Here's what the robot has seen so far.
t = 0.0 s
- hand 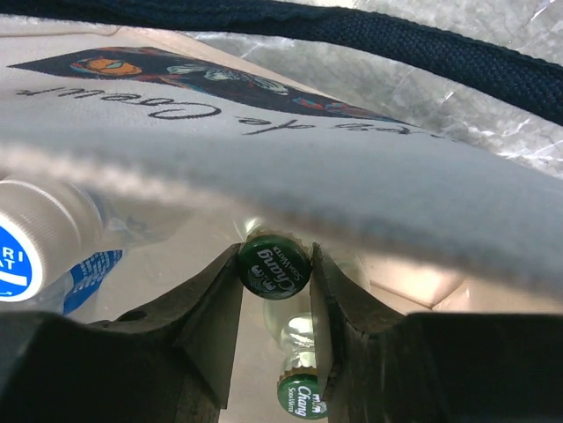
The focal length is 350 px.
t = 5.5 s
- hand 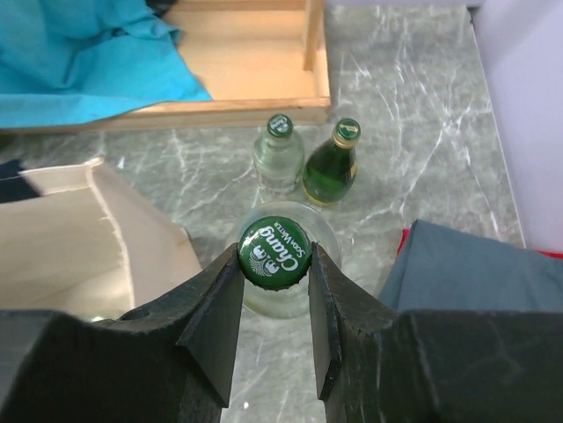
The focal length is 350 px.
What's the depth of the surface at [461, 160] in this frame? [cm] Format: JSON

{"answer_cm": 54.7}

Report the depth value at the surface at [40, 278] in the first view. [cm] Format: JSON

{"answer_cm": 8.8}

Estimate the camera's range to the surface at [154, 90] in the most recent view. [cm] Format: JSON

{"answer_cm": 54.3}

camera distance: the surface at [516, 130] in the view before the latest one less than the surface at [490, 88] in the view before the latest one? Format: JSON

{"answer": false}

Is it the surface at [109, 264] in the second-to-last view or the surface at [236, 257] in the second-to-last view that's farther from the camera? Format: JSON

{"answer": "surface at [109, 264] in the second-to-last view"}

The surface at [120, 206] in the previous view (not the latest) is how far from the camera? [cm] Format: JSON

{"answer_cm": 11.8}

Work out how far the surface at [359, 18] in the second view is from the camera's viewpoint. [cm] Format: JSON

{"answer_cm": 60.9}

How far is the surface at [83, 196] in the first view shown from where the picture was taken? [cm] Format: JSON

{"answer_cm": 10.2}

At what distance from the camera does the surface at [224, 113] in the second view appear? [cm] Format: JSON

{"answer_cm": 50.6}

